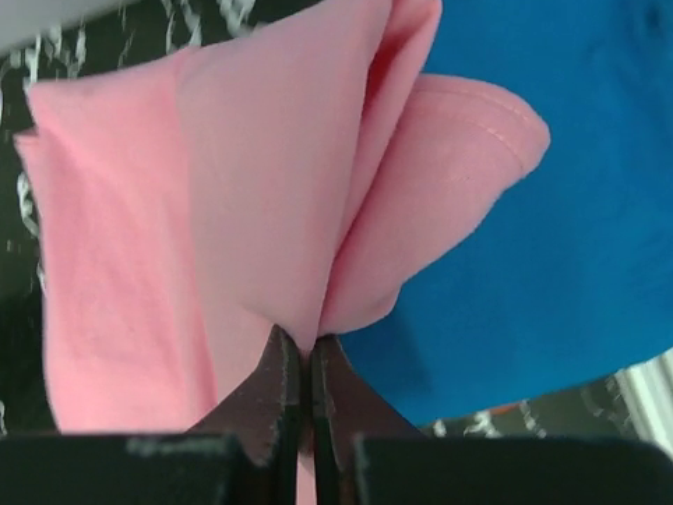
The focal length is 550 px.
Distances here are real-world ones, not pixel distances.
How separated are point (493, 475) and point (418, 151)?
109 millimetres

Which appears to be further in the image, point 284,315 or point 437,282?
point 437,282

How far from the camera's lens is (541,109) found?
272mm

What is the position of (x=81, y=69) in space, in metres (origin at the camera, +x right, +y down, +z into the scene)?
(-0.145, -0.104, 0.305)

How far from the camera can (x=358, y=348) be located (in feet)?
0.877

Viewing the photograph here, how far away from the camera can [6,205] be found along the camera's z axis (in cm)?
30.2

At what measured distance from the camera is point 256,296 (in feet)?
0.445

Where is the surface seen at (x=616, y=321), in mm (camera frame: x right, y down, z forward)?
(138, 34, 274)

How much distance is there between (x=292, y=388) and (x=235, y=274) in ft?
0.166

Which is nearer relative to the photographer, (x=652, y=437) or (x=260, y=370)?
(x=260, y=370)

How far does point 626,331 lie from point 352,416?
0.773ft

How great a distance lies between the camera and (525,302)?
271mm

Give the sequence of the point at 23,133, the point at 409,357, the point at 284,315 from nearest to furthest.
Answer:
the point at 284,315
the point at 409,357
the point at 23,133

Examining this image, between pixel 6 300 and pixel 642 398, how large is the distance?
37.0 cm

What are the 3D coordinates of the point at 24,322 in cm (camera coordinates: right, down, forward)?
(-17.8, 4.0, 30.1)

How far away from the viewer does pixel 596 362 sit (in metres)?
0.270

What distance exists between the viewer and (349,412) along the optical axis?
86 mm

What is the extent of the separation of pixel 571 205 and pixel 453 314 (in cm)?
8.0

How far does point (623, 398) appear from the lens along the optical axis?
31.7 cm

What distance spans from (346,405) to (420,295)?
18.2cm

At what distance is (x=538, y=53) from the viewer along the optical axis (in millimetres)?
271

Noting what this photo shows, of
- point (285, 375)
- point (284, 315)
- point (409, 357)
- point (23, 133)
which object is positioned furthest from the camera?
point (23, 133)

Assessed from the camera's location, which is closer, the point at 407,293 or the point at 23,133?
the point at 407,293
